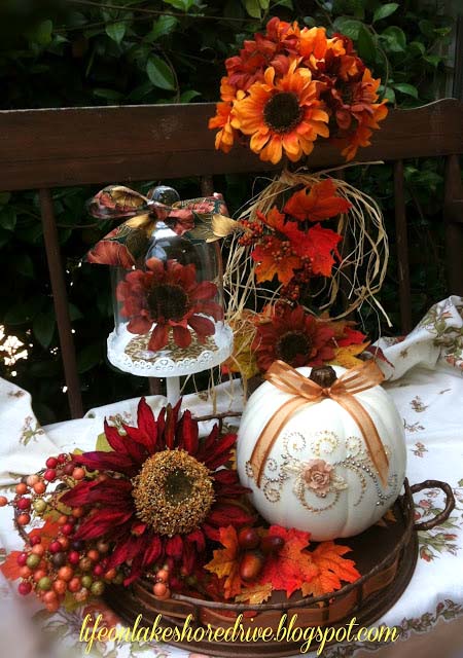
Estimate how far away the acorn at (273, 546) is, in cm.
51.4
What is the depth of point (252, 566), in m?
0.502
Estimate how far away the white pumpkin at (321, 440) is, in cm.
52.6
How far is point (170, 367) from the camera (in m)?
0.569
